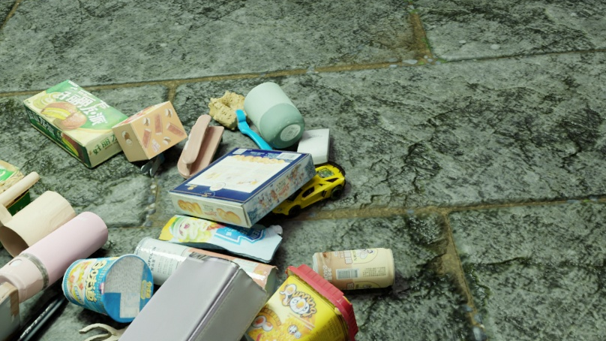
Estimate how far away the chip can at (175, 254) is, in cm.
103.6
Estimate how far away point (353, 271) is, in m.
0.992
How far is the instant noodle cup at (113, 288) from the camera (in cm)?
101.7
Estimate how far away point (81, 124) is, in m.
1.364
